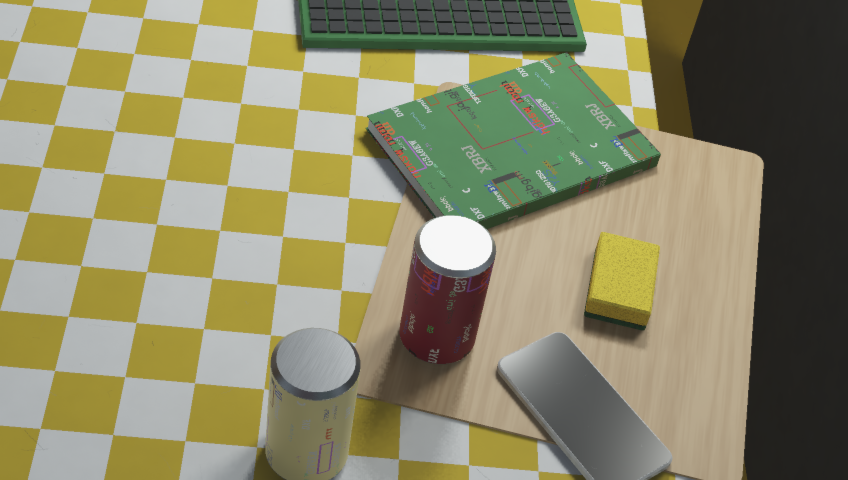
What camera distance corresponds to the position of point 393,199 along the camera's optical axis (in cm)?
130.2

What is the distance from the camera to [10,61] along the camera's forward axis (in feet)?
4.479

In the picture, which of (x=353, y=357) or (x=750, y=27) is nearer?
(x=353, y=357)

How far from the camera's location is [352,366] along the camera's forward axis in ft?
3.329

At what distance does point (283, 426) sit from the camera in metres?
1.032

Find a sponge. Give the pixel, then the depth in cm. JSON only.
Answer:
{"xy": [622, 281], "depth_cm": 122.9}

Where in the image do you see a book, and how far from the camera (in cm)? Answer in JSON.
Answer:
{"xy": [512, 142], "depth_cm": 134.4}

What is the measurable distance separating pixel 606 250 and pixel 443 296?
212 millimetres

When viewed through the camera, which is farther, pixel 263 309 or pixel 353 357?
pixel 263 309

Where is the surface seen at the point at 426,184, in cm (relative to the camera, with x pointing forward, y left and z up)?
(129.2, -0.2, 5.2)

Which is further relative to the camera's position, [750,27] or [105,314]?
[750,27]

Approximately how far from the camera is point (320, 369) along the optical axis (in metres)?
1.009

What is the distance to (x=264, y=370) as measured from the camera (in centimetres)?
115.3

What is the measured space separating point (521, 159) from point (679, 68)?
143.9 centimetres

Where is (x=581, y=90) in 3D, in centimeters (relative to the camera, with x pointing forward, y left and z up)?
(140.8, -16.0, 15.2)

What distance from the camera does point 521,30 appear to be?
1.466 meters

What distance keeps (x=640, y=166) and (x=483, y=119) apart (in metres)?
0.160

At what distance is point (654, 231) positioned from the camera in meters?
1.311

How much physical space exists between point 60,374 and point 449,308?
320 mm
